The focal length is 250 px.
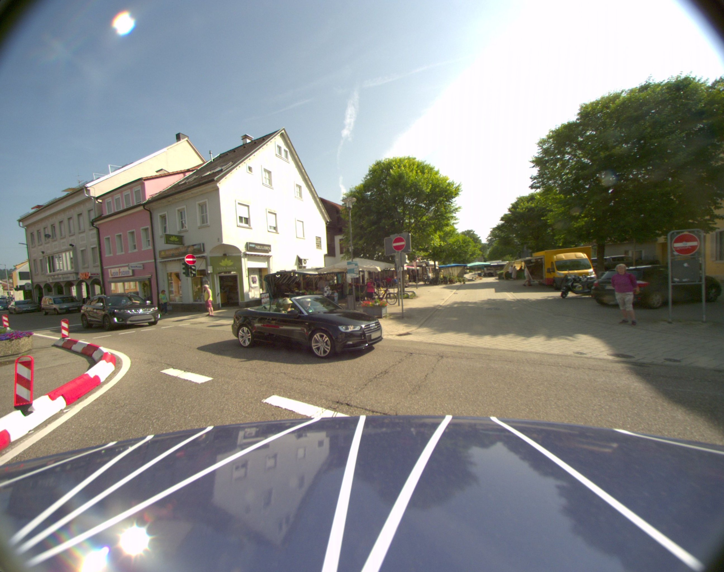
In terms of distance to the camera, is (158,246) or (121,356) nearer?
(121,356)

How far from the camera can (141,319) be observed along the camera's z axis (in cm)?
1141

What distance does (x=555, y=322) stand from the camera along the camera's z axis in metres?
8.89

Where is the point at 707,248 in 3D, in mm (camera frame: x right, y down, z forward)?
(20843, -2460, 15411)

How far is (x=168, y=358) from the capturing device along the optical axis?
21.9 ft

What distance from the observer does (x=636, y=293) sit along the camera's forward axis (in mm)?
7268

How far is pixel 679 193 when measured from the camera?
10124 mm

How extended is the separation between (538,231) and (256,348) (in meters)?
29.0

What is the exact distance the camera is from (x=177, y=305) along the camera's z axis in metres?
17.3

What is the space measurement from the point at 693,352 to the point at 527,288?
1718 cm

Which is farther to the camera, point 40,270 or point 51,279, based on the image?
point 40,270

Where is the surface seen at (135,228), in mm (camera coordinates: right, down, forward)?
(-17155, -4528, 19132)

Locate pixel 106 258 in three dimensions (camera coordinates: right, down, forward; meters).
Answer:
(-22.05, -2.63, 21.82)

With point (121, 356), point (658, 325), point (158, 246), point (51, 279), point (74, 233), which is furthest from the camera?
point (51, 279)

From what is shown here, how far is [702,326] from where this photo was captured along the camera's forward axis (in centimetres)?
718

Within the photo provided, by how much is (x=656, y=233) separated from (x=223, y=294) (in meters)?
23.0

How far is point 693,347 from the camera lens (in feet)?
19.5

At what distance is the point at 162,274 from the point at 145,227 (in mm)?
3823

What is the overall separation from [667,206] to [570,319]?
6609mm

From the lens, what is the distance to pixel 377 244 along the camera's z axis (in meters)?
16.2

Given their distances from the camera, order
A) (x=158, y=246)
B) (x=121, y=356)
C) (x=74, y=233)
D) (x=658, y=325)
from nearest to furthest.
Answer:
(x=121, y=356) < (x=658, y=325) < (x=158, y=246) < (x=74, y=233)

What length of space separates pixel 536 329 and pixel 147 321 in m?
15.9

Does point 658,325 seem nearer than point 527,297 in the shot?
Yes
